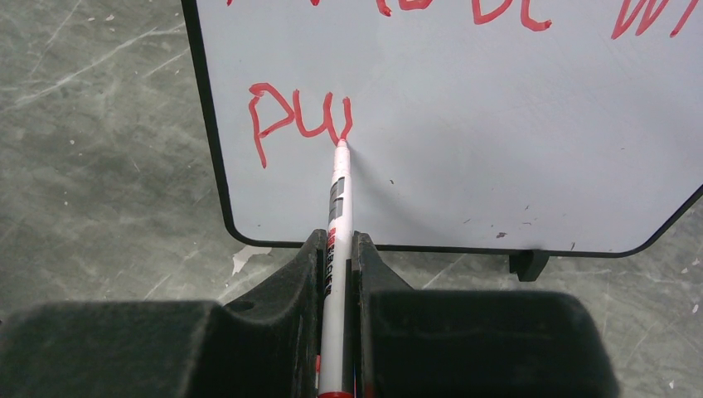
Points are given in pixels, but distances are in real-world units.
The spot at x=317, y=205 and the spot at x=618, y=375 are 27.4 centimetres apart.
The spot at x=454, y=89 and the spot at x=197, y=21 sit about 12.0 centimetres from each other.
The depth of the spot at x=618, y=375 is 28.1 centimetres.
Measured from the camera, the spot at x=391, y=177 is 21.2 centimetres away.
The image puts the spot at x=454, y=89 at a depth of 17.6 centimetres.
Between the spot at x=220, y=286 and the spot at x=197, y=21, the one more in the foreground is the spot at x=197, y=21.
